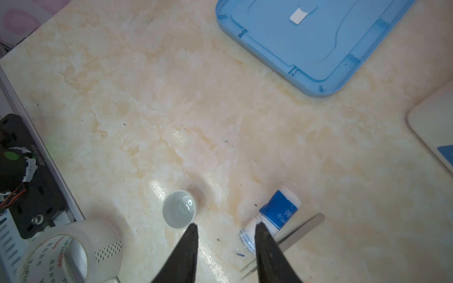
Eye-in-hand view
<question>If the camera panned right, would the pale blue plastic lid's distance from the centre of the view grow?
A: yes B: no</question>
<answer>B</answer>
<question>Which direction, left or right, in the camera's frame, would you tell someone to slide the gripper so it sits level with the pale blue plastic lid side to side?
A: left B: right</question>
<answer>B</answer>
